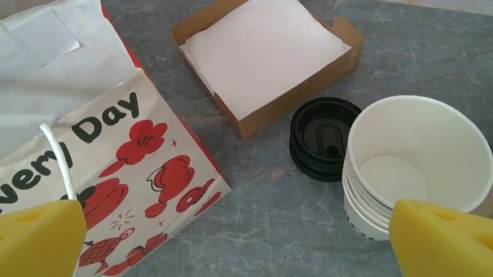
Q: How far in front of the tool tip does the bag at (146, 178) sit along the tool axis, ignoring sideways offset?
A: Approx. 0.131 m
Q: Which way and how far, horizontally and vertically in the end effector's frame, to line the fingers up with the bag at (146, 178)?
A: Left by 0.072 m, down by 0.099 m
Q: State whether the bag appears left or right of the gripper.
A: Left
